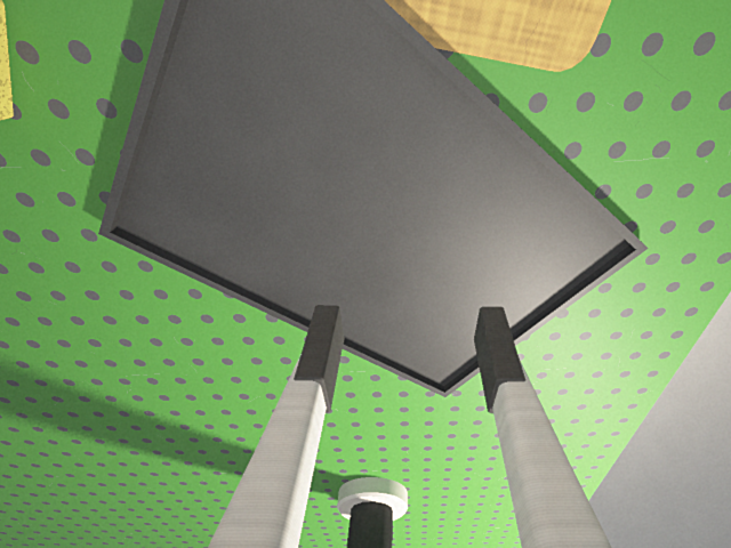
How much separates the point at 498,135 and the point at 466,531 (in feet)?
1.97

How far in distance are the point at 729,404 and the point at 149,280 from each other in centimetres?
257.4

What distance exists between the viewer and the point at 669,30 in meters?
0.15

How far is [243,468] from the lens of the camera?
448mm

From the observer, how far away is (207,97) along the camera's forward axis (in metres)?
0.20

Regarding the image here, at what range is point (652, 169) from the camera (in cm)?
18.9

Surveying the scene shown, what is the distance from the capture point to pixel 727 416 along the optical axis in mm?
1676

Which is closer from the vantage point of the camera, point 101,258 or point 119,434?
point 101,258

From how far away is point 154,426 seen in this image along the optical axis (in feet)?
1.32

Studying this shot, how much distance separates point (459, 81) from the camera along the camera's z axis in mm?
168

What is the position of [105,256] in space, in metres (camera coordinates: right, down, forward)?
(-0.175, -0.013, 0.270)

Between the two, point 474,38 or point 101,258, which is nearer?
point 474,38

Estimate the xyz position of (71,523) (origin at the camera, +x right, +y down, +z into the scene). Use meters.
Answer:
(-0.421, 0.365, 0.580)

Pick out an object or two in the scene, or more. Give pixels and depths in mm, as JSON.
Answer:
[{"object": "tray", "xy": [351, 183], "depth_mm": 213}]

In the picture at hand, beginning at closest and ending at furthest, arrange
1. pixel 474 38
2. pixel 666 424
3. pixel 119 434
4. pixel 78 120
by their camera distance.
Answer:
pixel 474 38 < pixel 78 120 < pixel 119 434 < pixel 666 424

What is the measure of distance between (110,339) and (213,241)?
152 millimetres

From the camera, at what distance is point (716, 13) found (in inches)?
5.71

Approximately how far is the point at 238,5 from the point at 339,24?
0.05m
